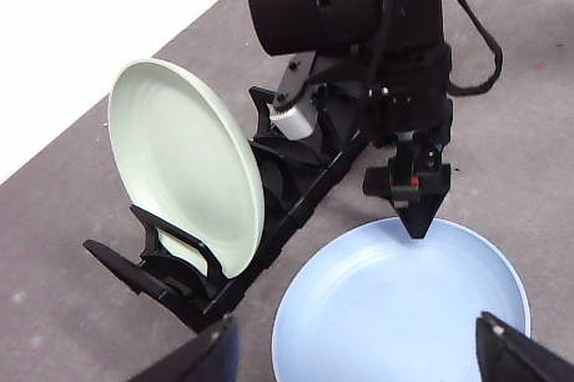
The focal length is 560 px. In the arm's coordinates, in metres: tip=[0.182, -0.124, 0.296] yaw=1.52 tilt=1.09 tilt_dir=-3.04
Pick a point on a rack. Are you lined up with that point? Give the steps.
Rack: at (276, 209)
Where the gripper would land if lowered straight down: below the picture
Offset right in the picture ~ -0.157 m
Offset up in the picture ~ 0.297 m
Picture right, in the arm's axes = (cos(yaw), sin(yaw)) = (cos(1.52), sin(1.52)) = (0.051, 0.999)
Picture up, in the arm's axes = (-sin(yaw), cos(yaw)) = (-0.999, 0.051)
Move = offset right * picture right + offset up * picture up = -0.157 * (0.051, 0.999) + 0.297 * (-0.999, 0.051) = (-0.305, -0.142) m
Goal = tip + move = (0.182, -0.124) + (-0.305, -0.142) = (-0.123, -0.266) m
Distance to move = sqrt((-0.305)**2 + (-0.142)**2) = 0.336 m
Lined up (within 0.02 m)? 0.336 >= 0.02, so no
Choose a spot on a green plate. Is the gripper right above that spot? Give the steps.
Green plate: at (186, 161)
Where the gripper would land if lowered straight down: below the picture
Offset right in the picture ~ -0.212 m
Offset up in the picture ~ 0.302 m
Picture right, in the arm's axes = (cos(yaw), sin(yaw)) = (cos(1.52), sin(1.52)) = (0.051, 0.999)
Picture up, in the arm's axes = (-sin(yaw), cos(yaw)) = (-0.999, 0.051)
Move = offset right * picture right + offset up * picture up = -0.212 * (0.051, 0.999) + 0.302 * (-0.999, 0.051) = (-0.313, -0.196) m
Goal = tip + move = (0.182, -0.124) + (-0.313, -0.196) = (-0.131, -0.320) m
Distance to move = sqrt((-0.313)**2 + (-0.196)**2) = 0.369 m
Lined up (within 0.02 m)? 0.369 >= 0.02, so no
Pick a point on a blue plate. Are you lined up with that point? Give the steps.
Blue plate: at (399, 351)
Where the gripper would land if lowered straight down: below the picture
Offset right in the picture ~ -0.049 m
Offset up in the picture ~ 0.145 m
Picture right, in the arm's axes = (cos(yaw), sin(yaw)) = (cos(1.52), sin(1.52)) = (0.051, 0.999)
Picture up, in the arm's axes = (-sin(yaw), cos(yaw)) = (-0.999, 0.051)
Move = offset right * picture right + offset up * picture up = -0.049 * (0.051, 0.999) + 0.145 * (-0.999, 0.051) = (-0.147, -0.042) m
Goal = tip + move = (0.182, -0.124) + (-0.147, -0.042) = (0.035, -0.166) m
Distance to move = sqrt((-0.147)**2 + (-0.042)**2) = 0.153 m
Lined up (within 0.02 m)? 0.153 >= 0.02, so no
